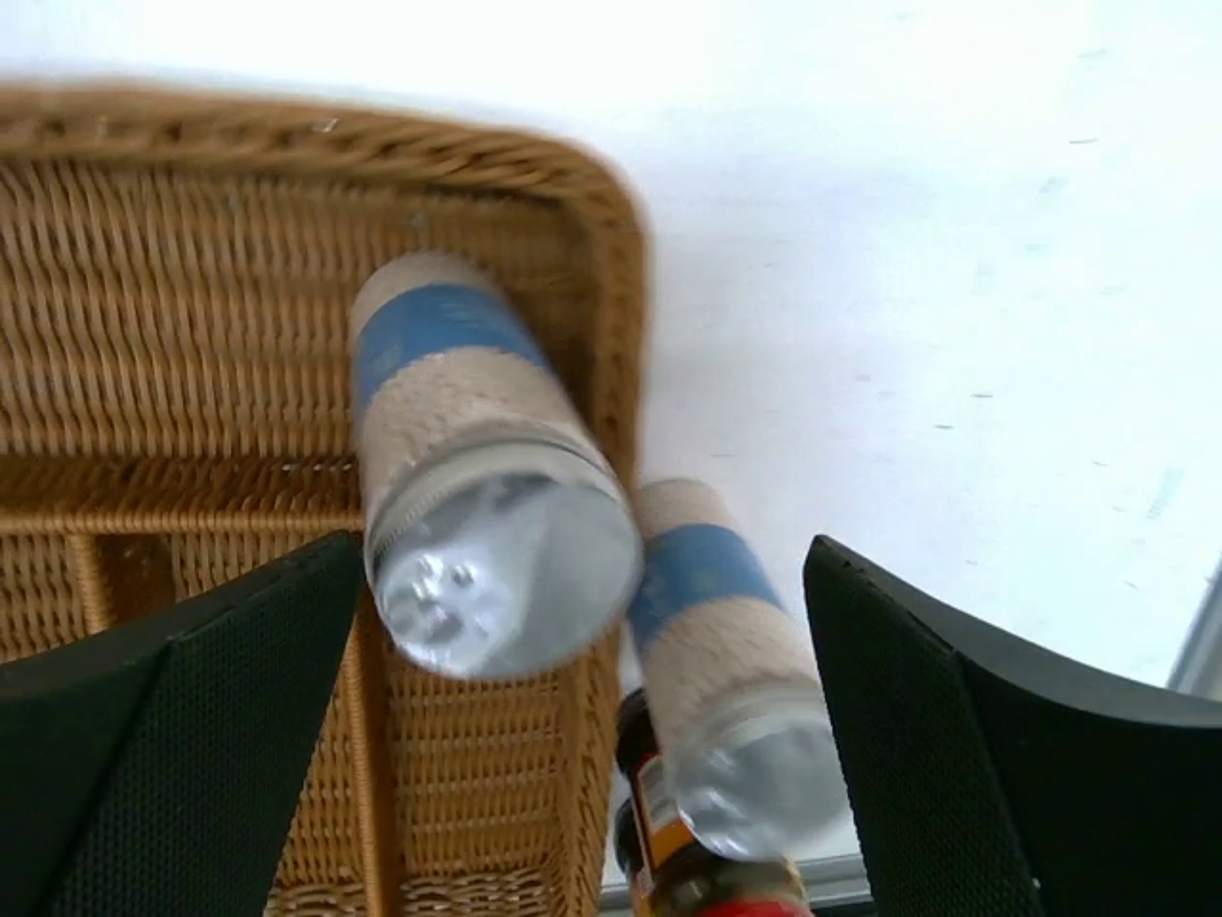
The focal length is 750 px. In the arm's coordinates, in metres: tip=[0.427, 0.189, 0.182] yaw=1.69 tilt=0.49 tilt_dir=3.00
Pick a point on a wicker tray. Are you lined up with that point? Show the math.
Wicker tray: at (193, 239)
Where the gripper would land: (574, 522)
Offset right in the image ≈ -0.124 m
Offset up in the image ≈ 0.042 m
Image right, in the arm's axes = (cos(yaw), sin(yaw)) = (cos(1.69), sin(1.69)) = (-0.119, 0.993)
Image up, in the arm's axes = (-sin(yaw), cos(yaw)) = (-0.993, -0.119)
Move = offset right · image right + offset up · image up = -0.124 · (-0.119, 0.993) + 0.042 · (-0.993, -0.119) = (-0.027, -0.128) m
Goal = tip + move = (0.427, 0.189) + (-0.027, -0.128) = (0.400, 0.061) m
Length of the move = √((-0.027)² + (-0.128)²) = 0.131 m
Lined up (within 0.02 m)? 0.131 ≥ 0.02, so no
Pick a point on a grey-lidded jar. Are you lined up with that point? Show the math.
Grey-lidded jar: at (503, 539)
Where the gripper would land: (574, 522)
Offset right in the image ≈ -0.015 m
Offset up in the image ≈ -0.003 m
Image right, in the arm's axes = (cos(yaw), sin(yaw)) = (cos(1.69), sin(1.69)) = (-0.119, 0.993)
Image up, in the arm's axes = (-sin(yaw), cos(yaw)) = (-0.993, -0.119)
Move = offset right · image right + offset up · image up = -0.015 · (-0.119, 0.993) + (-0.003) · (-0.993, -0.119) = (0.005, -0.015) m
Goal = tip + move = (0.427, 0.189) + (0.005, -0.015) = (0.432, 0.174) m
Length of the move = √(0.005² + (-0.015)²) = 0.016 m
Lined up (within 0.02 m)? 0.016 < 0.02, so yes
